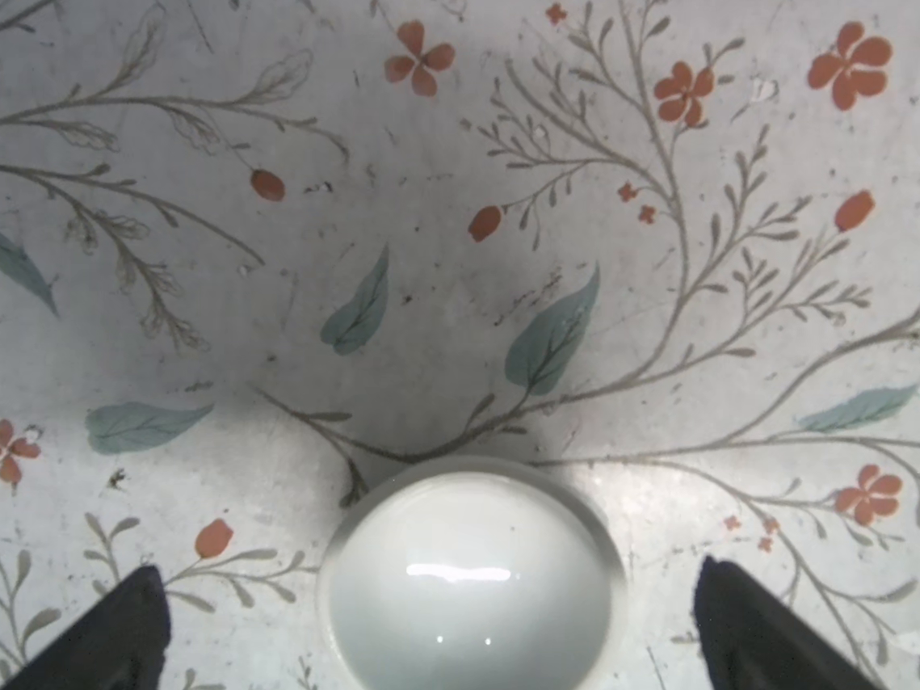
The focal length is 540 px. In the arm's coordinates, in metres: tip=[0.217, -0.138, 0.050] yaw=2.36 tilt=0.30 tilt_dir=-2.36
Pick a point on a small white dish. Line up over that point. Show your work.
Small white dish: at (467, 630)
Spot straight below the gripper: (427, 482)
Offset right in the image ≈ 0.010 m
Offset up in the image ≈ -0.037 m
Image right, in the arm's axes = (cos(yaw), sin(yaw)) = (cos(2.36), sin(2.36)) = (-0.710, 0.704)
Image up, in the arm's axes = (-sin(yaw), cos(yaw)) = (-0.704, -0.710)
Move = offset right × image right + offset up × image up = 0.010 × (-0.710, 0.704) + (-0.037) × (-0.704, -0.710) = (0.019, 0.033) m
Target = tip + move = (0.217, -0.138) + (0.019, 0.033) = (0.236, -0.105) m
Distance to move = √(0.019² + 0.033²) = 0.038 m
Lined up already (within 0.02 m)? 0.038 ≥ 0.02, so no
